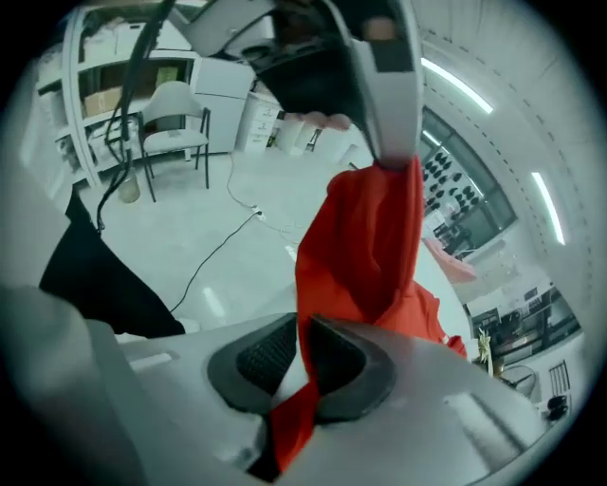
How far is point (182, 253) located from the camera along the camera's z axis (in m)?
0.764

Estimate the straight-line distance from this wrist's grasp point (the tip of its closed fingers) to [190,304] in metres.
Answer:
0.882

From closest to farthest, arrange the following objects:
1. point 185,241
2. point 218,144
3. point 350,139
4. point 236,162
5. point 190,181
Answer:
point 185,241, point 190,181, point 218,144, point 236,162, point 350,139

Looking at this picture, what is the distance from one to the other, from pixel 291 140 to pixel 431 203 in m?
3.633

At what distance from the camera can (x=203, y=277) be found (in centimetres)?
76.1

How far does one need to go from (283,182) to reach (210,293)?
55.41 inches

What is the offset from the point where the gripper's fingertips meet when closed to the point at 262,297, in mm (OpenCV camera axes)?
(-254, 289, 762)

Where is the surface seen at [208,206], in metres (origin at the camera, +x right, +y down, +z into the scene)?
(-0.774, -0.307, 1.026)

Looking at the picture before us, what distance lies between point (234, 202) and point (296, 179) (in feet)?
3.156

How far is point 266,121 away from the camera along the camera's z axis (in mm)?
1457

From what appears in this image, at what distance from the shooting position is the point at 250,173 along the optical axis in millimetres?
1485

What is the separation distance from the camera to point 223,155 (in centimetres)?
147.6

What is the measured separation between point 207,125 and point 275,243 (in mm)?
1037

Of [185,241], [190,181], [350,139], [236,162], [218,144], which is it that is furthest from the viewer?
[350,139]

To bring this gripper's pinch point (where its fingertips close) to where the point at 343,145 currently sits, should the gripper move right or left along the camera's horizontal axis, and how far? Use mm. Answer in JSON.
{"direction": "right", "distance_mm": 886}

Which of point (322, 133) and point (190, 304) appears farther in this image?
point (322, 133)

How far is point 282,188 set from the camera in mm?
1570

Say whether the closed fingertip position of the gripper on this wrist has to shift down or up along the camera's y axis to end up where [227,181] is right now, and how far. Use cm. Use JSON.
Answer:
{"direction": "up", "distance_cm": 67.3}

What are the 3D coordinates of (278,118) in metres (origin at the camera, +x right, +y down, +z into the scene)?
(-0.418, -2.128, 1.946)

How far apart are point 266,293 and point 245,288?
13.9 cm

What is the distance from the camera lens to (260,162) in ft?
5.593

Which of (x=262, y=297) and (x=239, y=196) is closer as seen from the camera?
(x=262, y=297)

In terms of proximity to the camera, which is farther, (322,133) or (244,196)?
(322,133)

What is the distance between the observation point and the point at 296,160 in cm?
218.9

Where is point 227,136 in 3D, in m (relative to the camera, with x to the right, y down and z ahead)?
(-0.843, -1.200, 1.261)

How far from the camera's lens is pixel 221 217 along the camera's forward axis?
3.378 feet

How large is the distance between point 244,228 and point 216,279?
44.7cm
